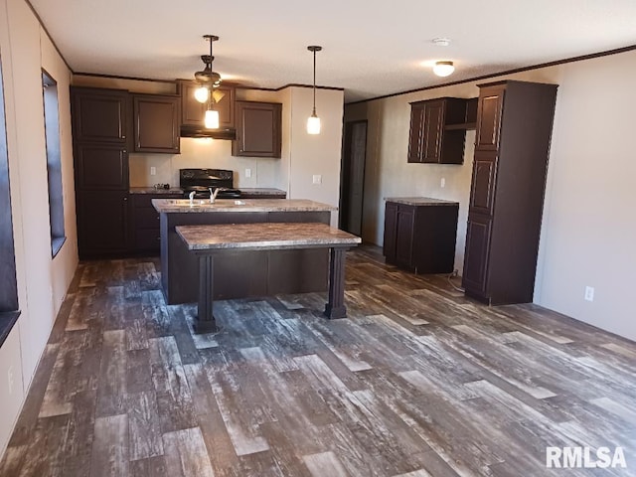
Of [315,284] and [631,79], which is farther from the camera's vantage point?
[315,284]

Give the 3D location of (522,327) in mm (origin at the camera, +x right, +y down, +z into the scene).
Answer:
(1787, 778, 4258)

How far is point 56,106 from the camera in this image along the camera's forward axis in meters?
4.64

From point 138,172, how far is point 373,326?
416 centimetres

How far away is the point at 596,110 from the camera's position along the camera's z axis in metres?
4.27

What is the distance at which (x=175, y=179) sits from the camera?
22.4 feet

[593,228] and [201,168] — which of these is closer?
[593,228]

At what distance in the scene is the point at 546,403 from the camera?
2.92 metres

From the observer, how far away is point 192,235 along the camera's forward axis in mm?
3922

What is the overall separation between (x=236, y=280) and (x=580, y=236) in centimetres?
325

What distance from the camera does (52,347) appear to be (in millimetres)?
3480

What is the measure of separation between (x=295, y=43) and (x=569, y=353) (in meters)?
3.34

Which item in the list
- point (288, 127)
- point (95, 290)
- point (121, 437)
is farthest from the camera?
point (288, 127)

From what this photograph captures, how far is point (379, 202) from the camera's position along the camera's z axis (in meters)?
7.76

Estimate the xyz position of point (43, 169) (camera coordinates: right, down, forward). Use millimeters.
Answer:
(-2079, -523, 3682)

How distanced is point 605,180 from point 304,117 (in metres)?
3.85

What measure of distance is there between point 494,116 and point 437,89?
1.87 m

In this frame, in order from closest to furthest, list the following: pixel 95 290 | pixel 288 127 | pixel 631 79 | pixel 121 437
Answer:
pixel 121 437 < pixel 631 79 < pixel 95 290 < pixel 288 127

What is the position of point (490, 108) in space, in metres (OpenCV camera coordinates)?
(1.65, -1.24, 4.66)

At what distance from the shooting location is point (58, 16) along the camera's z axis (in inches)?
138

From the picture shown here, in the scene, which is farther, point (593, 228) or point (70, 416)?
point (593, 228)

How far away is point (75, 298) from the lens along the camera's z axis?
15.1ft

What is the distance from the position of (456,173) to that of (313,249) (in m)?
2.24
